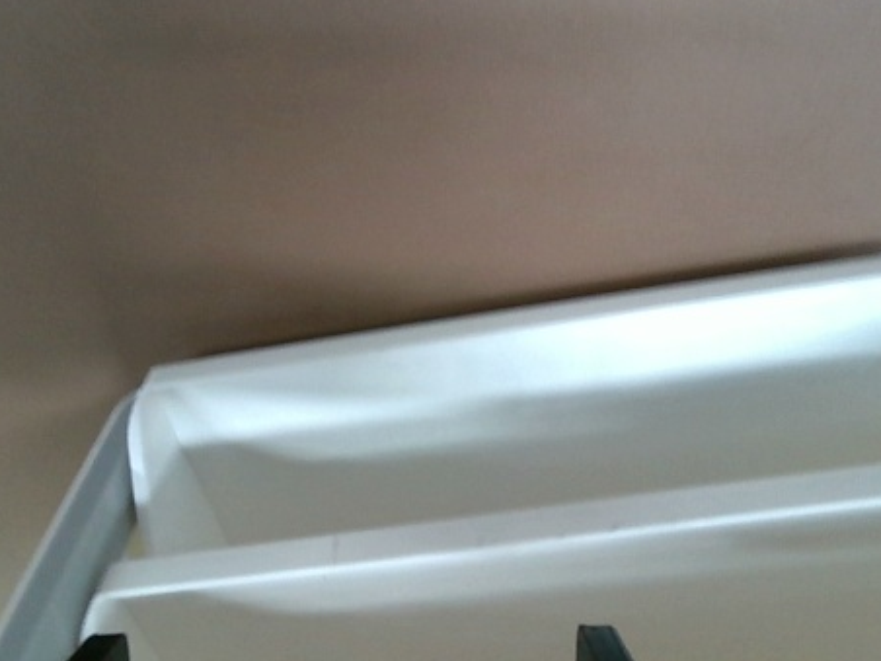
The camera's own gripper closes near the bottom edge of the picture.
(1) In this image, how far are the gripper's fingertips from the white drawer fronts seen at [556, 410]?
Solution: 4.5 in.
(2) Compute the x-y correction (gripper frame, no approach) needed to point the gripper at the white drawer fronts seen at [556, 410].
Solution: 2.4 in right, 1.5 in up.
